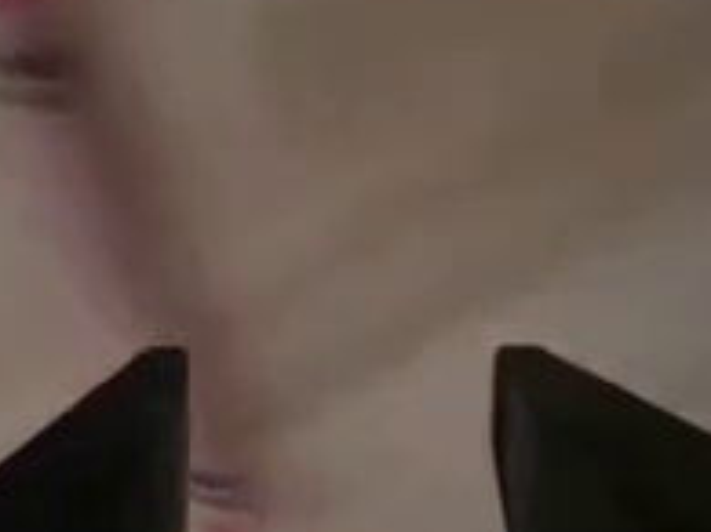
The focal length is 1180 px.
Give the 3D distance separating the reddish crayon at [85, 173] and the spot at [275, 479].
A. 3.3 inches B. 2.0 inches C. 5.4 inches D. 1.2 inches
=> B
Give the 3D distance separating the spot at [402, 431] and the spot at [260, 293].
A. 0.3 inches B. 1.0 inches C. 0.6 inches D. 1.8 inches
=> B
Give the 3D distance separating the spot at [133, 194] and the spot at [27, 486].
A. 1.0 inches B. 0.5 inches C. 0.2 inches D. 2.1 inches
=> D
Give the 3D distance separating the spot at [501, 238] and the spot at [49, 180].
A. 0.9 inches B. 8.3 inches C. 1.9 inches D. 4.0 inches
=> C
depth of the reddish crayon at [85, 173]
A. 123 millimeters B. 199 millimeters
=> A
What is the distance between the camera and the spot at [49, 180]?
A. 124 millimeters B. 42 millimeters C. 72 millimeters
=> A
